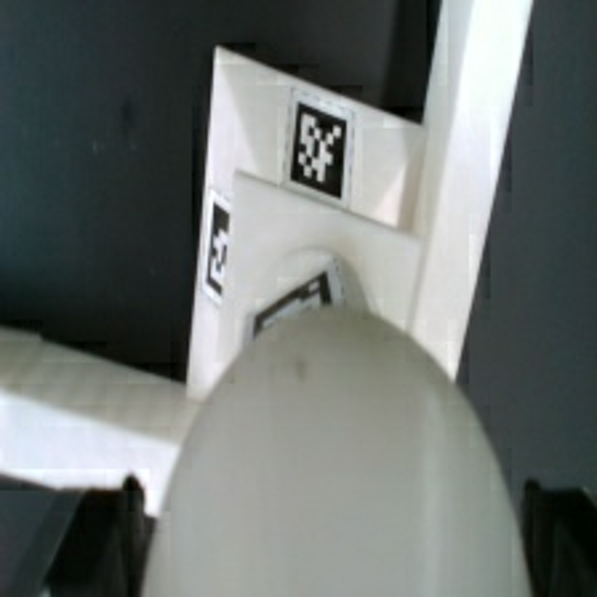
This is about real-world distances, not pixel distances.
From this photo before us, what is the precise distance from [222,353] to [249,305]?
0.012m

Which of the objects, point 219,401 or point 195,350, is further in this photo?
point 195,350

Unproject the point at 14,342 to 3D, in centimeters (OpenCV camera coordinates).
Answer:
(-12.3, 1.2, 18.0)

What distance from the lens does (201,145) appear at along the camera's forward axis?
177 millimetres

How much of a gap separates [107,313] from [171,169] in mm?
47

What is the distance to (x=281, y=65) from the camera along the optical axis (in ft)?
0.567

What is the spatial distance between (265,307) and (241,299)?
0.41 inches

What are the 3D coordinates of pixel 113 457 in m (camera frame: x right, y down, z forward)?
(-0.075, 0.036, 0.166)

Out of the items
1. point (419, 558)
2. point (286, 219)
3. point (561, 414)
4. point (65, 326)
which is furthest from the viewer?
point (561, 414)

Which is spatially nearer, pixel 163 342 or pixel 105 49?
pixel 105 49

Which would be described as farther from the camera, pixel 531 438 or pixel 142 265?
pixel 531 438

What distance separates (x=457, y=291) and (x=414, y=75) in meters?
0.054

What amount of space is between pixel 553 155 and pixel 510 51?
0.187 ft

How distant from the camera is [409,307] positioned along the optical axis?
0.128m

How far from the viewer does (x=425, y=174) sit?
0.562ft

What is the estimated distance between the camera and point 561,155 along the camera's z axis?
187mm

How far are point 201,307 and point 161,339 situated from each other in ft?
0.079

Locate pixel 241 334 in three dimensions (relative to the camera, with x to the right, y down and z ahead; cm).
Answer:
(-1.9, 0.7, 12.6)

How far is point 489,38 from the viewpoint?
0.146m

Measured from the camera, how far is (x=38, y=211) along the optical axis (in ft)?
0.583

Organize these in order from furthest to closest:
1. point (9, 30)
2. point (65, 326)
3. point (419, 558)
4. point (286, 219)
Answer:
point (65, 326) → point (9, 30) → point (286, 219) → point (419, 558)

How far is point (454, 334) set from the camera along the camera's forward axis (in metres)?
0.166

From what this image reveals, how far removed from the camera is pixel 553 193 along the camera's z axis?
19.0cm
